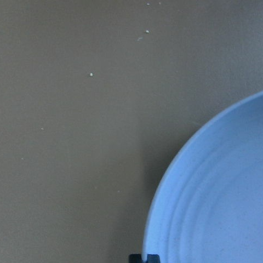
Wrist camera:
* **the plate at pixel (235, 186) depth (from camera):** 0.178 m.
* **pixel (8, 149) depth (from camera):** 0.170 m.
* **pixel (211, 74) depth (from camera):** 0.181 m.
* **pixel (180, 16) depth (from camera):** 0.180 m.
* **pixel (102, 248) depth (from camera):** 0.174 m.
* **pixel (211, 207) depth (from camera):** 0.176 m.
